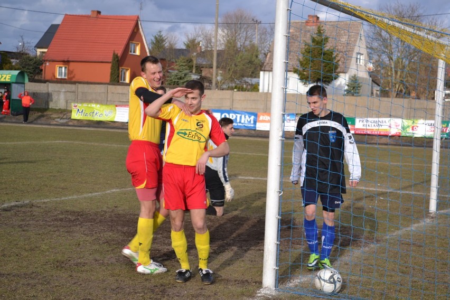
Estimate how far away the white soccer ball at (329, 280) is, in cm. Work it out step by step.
Endpoints: (314, 280), (342, 280)
Actual size ≈ 26.1 cm
Size in pixels = 342 - 314 = 28 px
Focal length ≈ 500 px
Depth = focal length · actual size / size in pixels = 500 · 26.1 / 28 = 466.1 cm
